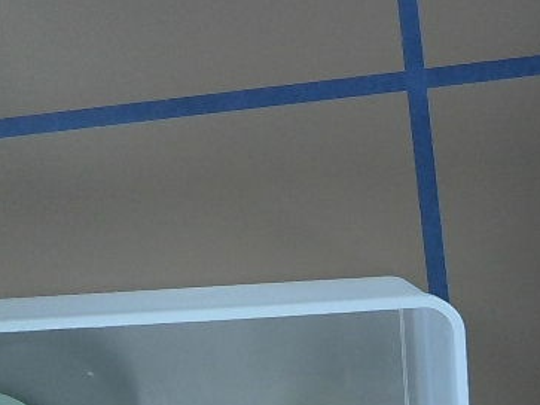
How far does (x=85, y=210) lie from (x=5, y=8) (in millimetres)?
113

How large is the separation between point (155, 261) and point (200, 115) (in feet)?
0.26

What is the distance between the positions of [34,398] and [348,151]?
8.31 inches

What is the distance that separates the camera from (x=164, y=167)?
0.36m

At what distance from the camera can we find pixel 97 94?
366 mm

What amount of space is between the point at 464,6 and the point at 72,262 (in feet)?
0.79

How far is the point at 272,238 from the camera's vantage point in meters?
0.36

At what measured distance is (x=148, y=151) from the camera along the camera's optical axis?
1.195ft

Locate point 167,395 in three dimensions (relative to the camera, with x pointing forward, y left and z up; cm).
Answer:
(36.8, 5.3, -10.1)

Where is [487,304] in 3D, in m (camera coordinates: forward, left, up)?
(0.347, -0.111, -0.052)

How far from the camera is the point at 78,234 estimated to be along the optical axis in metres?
0.37

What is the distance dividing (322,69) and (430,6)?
63 mm

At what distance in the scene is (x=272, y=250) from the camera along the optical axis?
35.9 centimetres

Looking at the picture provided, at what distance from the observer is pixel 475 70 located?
0.34 metres

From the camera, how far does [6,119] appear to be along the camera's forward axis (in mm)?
372

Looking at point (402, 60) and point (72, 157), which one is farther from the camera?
point (72, 157)

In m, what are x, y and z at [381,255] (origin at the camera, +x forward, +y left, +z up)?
(0.353, -0.057, -0.027)

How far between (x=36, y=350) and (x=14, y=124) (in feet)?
0.39

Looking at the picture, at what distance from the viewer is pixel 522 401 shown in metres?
0.35

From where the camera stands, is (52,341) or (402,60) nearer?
(402,60)

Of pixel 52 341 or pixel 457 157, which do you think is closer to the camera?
pixel 457 157
